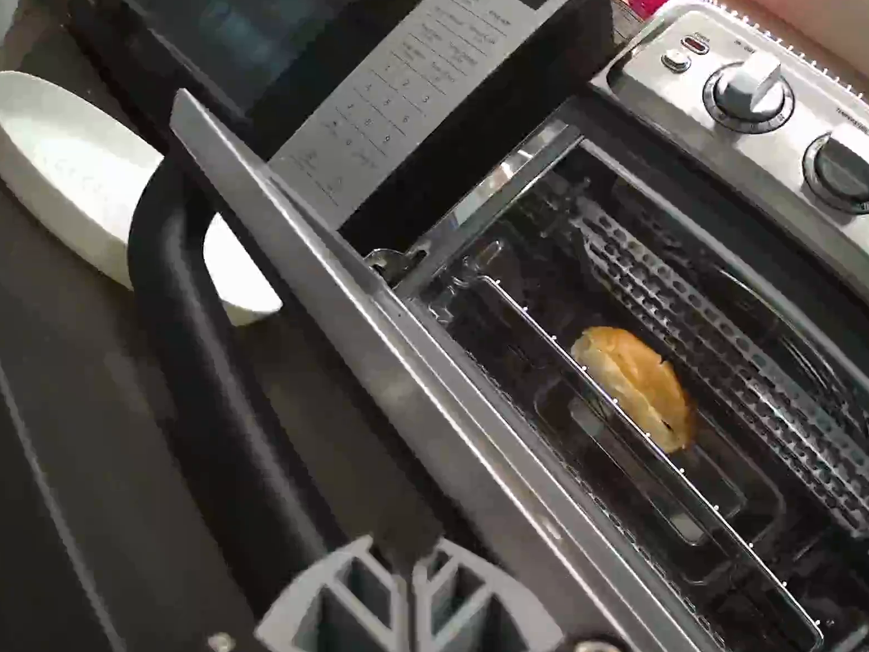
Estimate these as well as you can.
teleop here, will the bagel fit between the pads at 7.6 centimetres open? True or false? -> true
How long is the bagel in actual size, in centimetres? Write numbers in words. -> ten centimetres
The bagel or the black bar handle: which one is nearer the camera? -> the black bar handle
